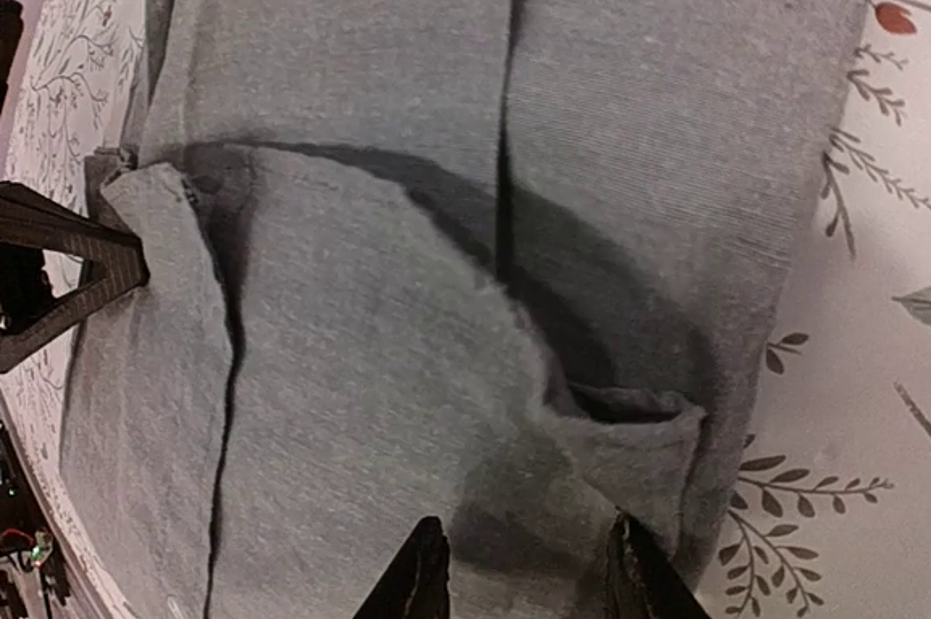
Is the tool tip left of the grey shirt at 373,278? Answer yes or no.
no
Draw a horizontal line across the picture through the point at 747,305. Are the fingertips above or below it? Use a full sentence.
In the picture, the fingertips are below the point at 747,305.
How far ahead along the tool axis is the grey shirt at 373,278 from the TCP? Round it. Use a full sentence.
Measured along the approach axis, the fingertips are short of the grey shirt at 373,278 by 4 centimeters.
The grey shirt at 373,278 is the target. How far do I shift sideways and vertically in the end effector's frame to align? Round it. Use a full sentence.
In the gripper's frame, pointing the fingers straight at the grey shirt at 373,278 calls for a shift of 3 centimeters left and 3 centimeters up.
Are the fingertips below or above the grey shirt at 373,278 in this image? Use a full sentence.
In the image, the fingertips are below the grey shirt at 373,278.
